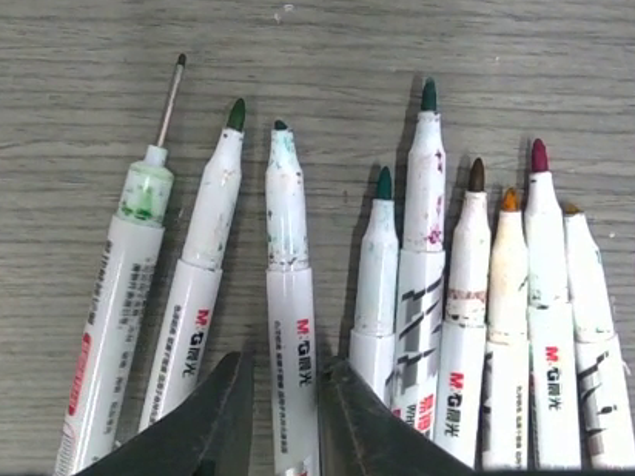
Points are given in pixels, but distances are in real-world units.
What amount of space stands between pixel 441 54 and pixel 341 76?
0.072 feet

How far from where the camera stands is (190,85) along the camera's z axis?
0.14 meters

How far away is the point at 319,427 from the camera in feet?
0.47

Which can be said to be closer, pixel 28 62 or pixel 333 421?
pixel 333 421

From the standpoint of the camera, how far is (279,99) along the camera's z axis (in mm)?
145

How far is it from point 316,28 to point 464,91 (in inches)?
1.36

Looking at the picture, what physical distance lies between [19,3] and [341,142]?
7.2cm

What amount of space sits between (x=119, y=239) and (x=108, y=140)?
0.073ft

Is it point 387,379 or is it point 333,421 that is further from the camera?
point 387,379

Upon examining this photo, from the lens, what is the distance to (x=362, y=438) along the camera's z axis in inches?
3.62

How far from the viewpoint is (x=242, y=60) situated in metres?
0.14

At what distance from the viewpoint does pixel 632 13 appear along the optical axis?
14.9 cm

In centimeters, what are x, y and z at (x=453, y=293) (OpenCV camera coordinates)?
(3.0, 1.2, 14.7)

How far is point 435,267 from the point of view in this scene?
145mm

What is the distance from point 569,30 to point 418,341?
0.07 metres

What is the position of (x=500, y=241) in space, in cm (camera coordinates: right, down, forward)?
(4.0, 0.1, 14.8)

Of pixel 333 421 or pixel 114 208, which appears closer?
pixel 333 421

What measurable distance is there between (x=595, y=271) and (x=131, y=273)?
101 mm

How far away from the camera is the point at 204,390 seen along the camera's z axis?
11.4cm

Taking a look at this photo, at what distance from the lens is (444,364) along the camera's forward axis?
0.487 ft

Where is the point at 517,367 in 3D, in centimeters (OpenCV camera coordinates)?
(4.5, 2.9, 14.9)
